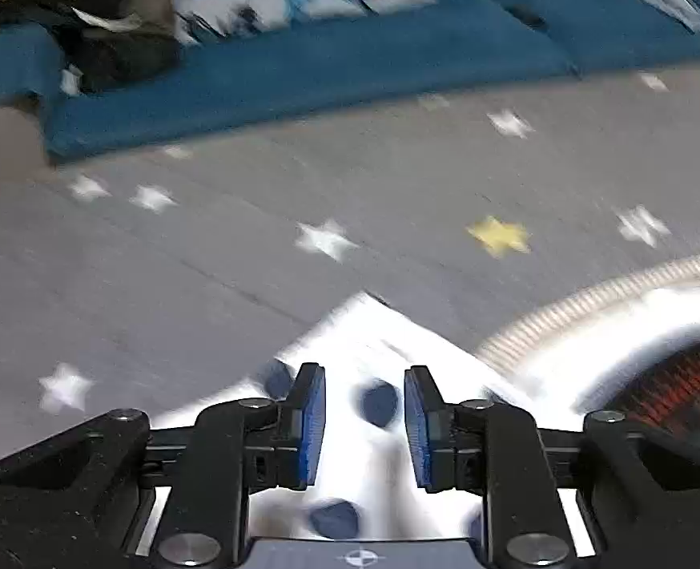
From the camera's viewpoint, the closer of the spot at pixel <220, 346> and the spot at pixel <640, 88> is the spot at pixel <220, 346>.
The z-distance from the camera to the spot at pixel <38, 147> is 105 cm.
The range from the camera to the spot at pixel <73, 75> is 117 cm.
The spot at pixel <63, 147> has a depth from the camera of 106 cm.
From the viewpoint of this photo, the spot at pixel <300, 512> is 18 cm away.
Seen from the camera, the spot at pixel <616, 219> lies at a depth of 27 cm.
